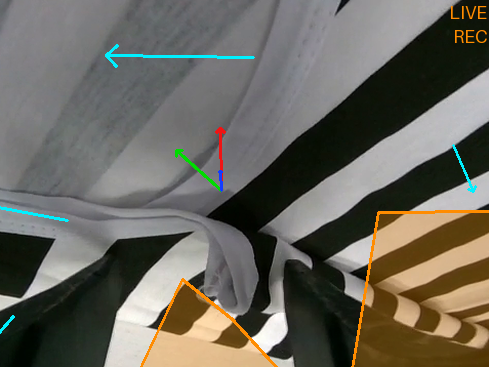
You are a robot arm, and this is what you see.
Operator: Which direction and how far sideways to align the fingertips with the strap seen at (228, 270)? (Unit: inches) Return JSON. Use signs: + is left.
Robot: {"left_in": -0.4}
